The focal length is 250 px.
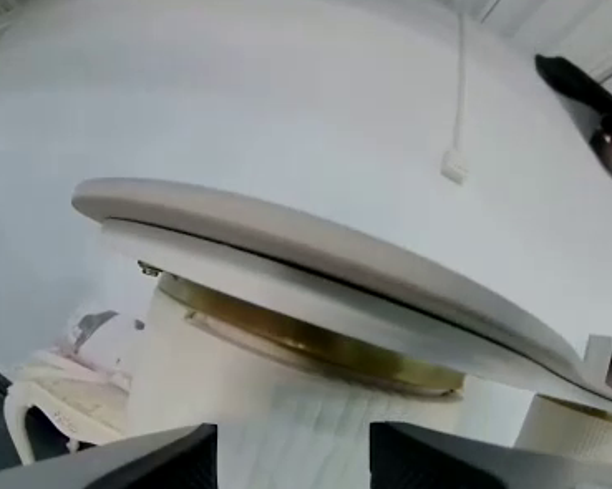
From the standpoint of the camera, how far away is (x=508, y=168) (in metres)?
0.849

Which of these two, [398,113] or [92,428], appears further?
[398,113]

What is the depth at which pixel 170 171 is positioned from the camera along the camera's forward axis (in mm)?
701

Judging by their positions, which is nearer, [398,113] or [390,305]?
[390,305]

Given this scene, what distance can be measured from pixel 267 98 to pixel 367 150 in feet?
1.164

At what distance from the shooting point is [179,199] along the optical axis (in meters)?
0.070

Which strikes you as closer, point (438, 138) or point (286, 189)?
point (286, 189)

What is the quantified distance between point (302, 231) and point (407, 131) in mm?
907

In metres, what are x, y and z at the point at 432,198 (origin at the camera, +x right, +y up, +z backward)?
(0.393, 0.158, -0.764)

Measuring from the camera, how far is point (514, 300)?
2.372 feet

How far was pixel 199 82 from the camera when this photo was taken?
787mm

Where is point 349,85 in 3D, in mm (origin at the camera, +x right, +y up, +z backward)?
(148, 557, -836)

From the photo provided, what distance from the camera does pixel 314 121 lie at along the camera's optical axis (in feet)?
2.564

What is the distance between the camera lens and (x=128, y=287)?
0.608m

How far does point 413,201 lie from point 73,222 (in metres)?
1.066

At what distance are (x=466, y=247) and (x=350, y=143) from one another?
48.7 centimetres

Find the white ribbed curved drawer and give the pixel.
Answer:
(302, 425)

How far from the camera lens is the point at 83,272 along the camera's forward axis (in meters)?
0.606
